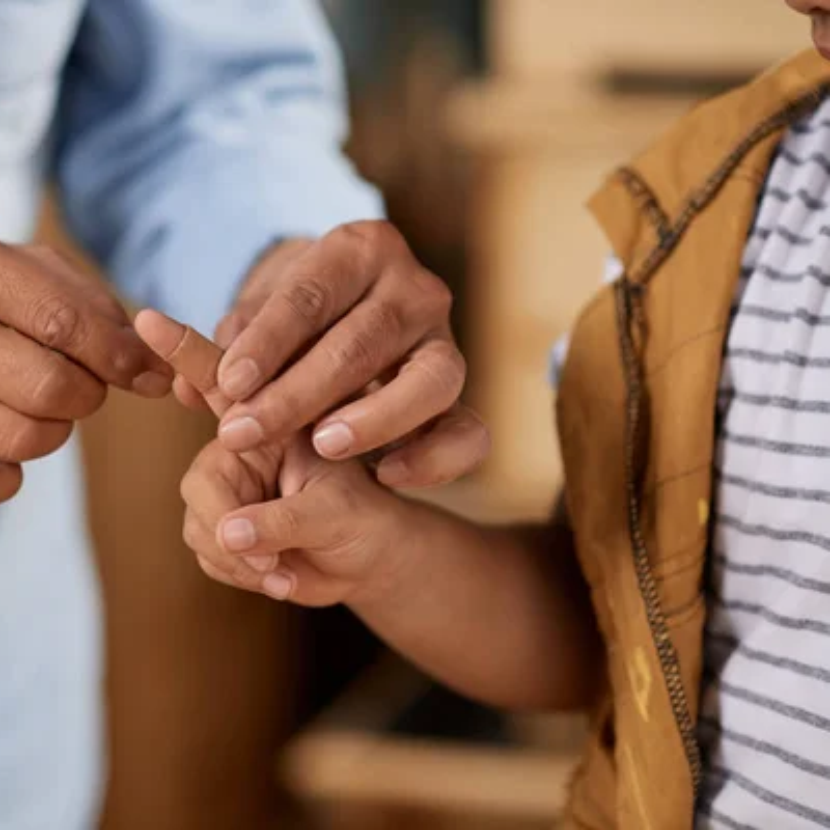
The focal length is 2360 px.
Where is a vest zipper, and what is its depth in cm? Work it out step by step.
Pixel: (635, 517)
Opposite edges: (619, 281), (694, 799)
Span in pixels = sqrt((694 - 619)^2 + (799 - 281)^2) = 523 px
True span: about 19.0 cm
Distance = focal length * true span / span in pixels = 2360 * 19.0 / 523 = 85.7 cm
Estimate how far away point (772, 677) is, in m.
0.809
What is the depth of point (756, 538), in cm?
82.5
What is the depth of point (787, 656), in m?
0.805
